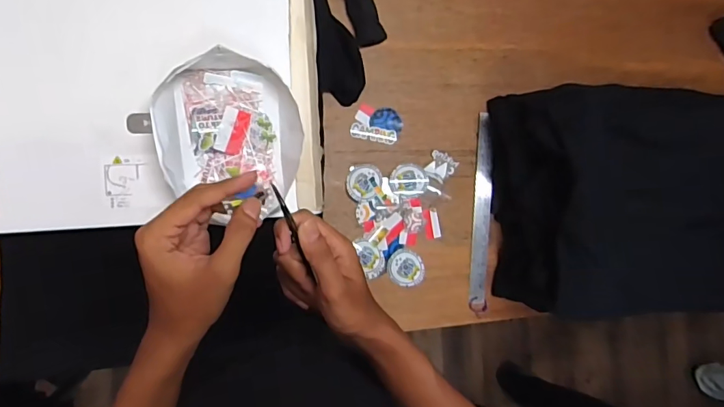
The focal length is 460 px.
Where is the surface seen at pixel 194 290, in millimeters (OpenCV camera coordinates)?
(-125, 65, 329)

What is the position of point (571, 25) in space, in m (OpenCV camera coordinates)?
(0.365, -0.310, 0.847)

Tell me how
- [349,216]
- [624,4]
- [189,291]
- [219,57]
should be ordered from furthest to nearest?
1. [624,4]
2. [349,216]
3. [219,57]
4. [189,291]

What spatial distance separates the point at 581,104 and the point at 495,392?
4.247ft

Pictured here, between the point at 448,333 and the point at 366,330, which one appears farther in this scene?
the point at 448,333

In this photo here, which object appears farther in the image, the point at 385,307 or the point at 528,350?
the point at 528,350

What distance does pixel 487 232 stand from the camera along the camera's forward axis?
0.80 metres

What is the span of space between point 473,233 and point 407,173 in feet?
0.51

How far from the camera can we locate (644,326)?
1.80m

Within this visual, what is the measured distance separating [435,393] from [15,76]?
1.878 feet

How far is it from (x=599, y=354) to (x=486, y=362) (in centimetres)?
45.4

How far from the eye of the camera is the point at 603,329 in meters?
1.77

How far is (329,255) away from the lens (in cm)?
38.3

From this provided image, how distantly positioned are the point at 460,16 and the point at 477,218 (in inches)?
13.55

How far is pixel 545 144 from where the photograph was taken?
68.1 cm

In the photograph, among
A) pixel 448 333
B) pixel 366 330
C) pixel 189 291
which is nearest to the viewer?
pixel 189 291

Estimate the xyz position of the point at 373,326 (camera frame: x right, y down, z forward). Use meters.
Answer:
(0.010, 0.110, 0.404)

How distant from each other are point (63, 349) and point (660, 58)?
1131mm

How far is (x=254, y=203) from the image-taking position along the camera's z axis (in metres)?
0.35

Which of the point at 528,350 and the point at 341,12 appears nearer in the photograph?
the point at 341,12

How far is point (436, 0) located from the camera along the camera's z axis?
809 mm

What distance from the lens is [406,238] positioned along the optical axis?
30.50 inches

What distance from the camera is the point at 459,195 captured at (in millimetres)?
801
